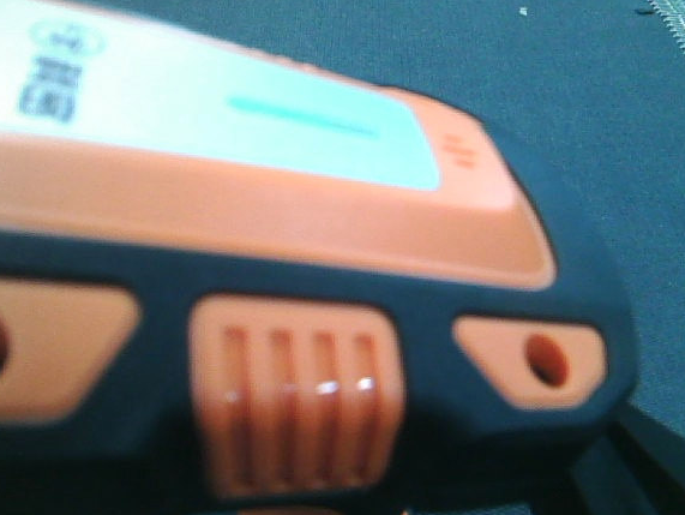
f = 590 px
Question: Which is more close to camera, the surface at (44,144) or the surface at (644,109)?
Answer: The surface at (44,144).

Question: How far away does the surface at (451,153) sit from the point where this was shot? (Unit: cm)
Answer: 7.3 cm.

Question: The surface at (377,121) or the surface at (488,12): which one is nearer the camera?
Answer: The surface at (377,121).

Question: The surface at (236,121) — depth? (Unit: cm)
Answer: 6.2 cm.

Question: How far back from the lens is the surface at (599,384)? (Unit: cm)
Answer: 6.3 cm.

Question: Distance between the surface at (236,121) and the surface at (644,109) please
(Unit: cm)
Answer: 37.8 cm.

